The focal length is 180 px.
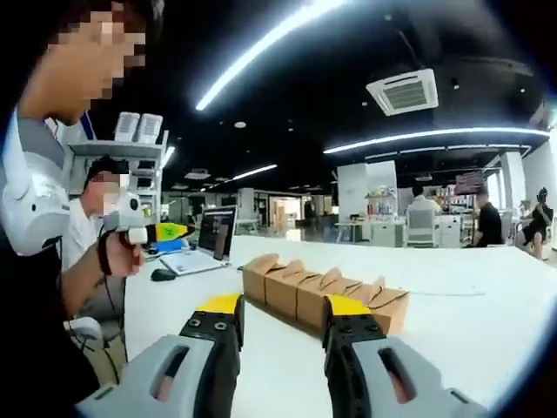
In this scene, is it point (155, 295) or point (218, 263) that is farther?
point (218, 263)

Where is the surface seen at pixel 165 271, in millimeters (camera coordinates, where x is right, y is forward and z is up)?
(-419, 537, -219)

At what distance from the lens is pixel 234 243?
132.2 cm

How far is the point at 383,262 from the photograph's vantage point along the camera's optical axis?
660mm

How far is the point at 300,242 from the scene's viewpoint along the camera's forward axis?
50.52 inches

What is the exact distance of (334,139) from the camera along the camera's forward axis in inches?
150.27

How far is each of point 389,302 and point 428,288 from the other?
28.6 cm

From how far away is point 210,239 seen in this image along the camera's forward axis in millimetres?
871

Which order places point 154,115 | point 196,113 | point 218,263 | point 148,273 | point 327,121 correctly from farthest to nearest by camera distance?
point 327,121 > point 196,113 > point 154,115 > point 218,263 > point 148,273

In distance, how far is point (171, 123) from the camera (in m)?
2.771

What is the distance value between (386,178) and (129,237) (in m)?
4.362

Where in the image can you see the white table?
(470, 296)

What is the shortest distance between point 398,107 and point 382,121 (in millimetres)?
890

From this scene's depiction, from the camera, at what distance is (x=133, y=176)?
255.8 cm

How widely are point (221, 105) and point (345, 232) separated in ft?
13.314

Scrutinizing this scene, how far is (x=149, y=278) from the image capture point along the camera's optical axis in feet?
1.663

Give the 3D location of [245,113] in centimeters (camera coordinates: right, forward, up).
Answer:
(-64.4, 285.4, 169.1)

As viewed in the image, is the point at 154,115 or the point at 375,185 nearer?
the point at 154,115
